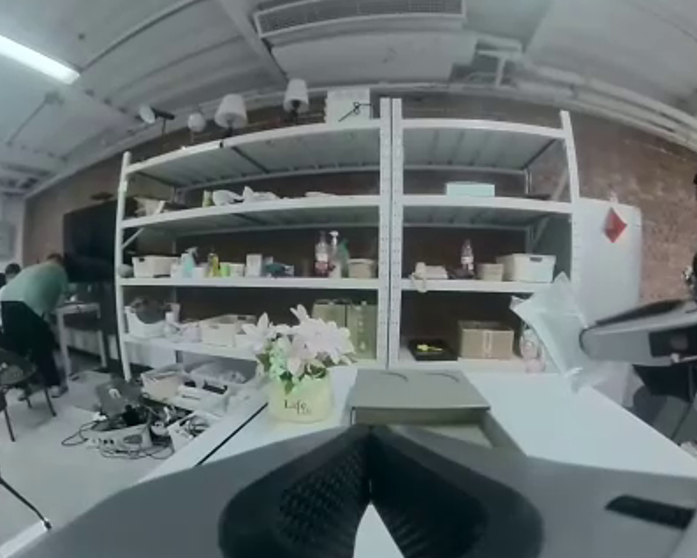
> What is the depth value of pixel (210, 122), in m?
2.182 m.
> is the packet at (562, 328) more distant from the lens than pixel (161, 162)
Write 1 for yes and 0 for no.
0
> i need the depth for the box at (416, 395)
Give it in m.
0.438 m.
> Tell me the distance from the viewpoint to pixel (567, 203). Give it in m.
1.112 m.
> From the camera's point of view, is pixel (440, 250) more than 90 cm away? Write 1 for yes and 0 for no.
1
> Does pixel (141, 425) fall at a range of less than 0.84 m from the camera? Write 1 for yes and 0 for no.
0
